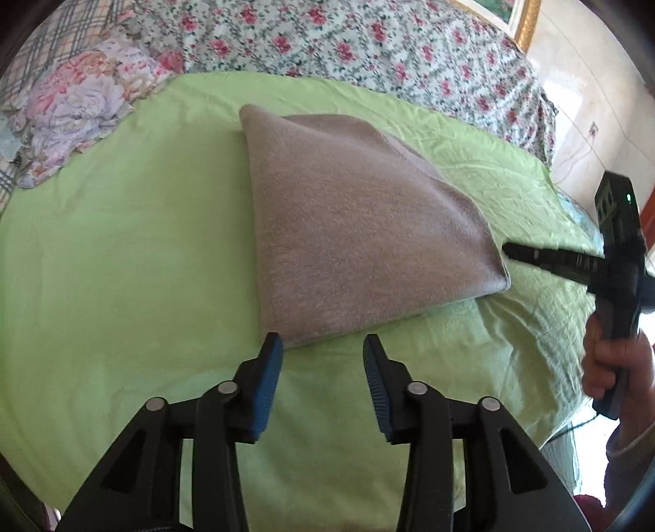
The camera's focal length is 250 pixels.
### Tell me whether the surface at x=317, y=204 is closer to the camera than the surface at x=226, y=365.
No.

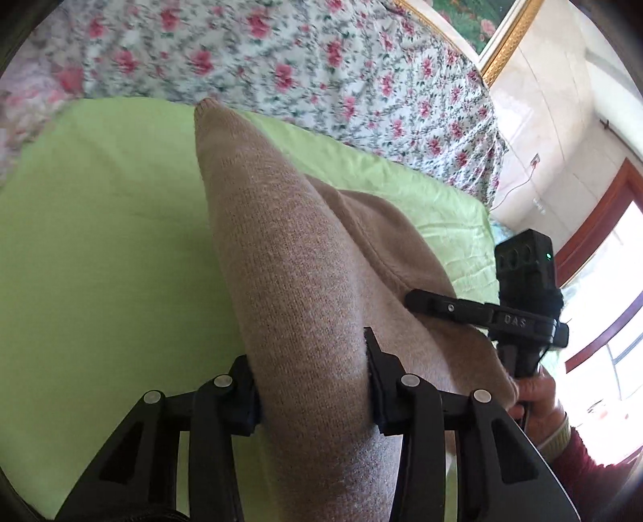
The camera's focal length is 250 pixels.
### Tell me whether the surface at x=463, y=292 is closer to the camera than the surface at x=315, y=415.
No.

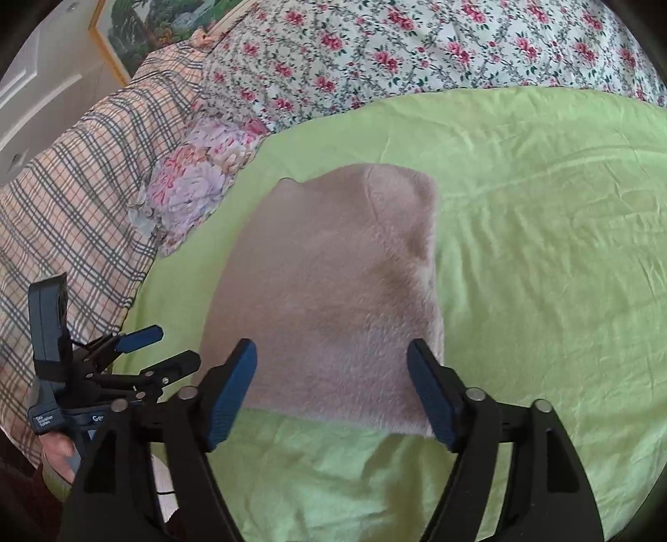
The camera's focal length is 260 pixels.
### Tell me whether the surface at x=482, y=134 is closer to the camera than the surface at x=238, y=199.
Yes.

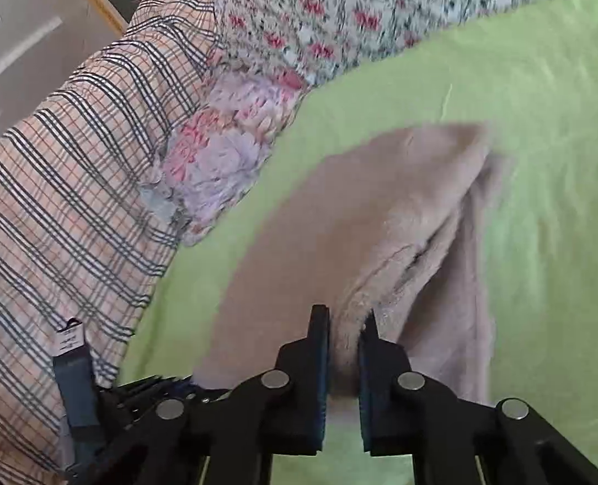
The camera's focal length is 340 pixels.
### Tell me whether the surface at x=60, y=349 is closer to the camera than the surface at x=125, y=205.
Yes.

